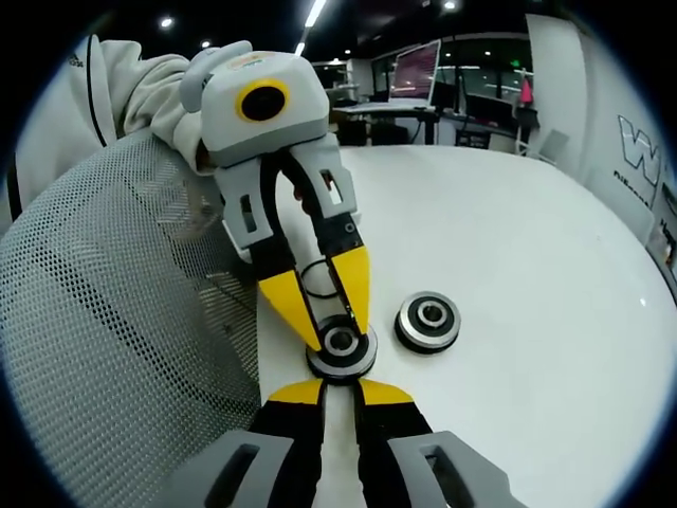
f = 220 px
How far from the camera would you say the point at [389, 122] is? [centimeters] 232.0
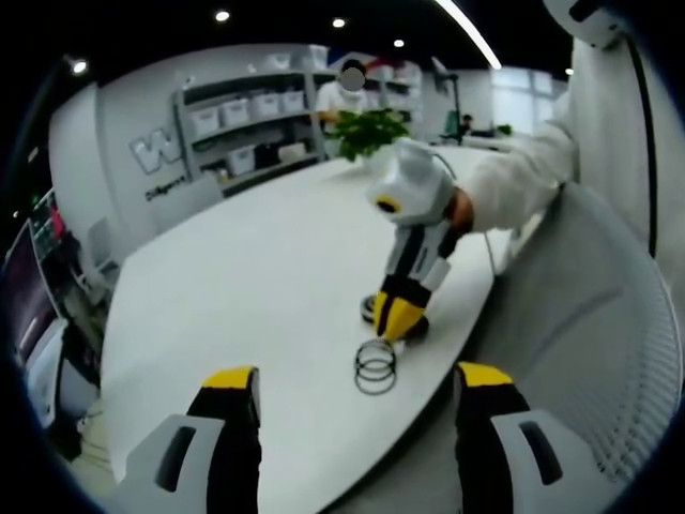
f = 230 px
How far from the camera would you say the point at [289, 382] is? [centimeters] 22.5
